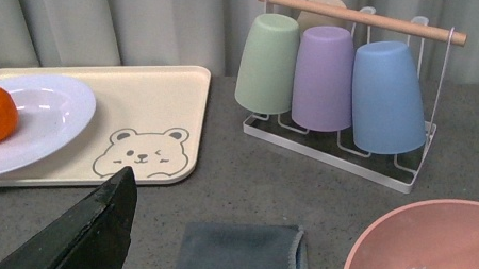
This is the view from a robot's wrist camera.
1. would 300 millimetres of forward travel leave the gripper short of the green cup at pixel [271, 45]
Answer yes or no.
yes
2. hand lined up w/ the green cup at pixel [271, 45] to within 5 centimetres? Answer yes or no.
no
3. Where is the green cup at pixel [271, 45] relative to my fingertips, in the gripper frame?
3 millimetres left; 136 millimetres down; 365 millimetres forward
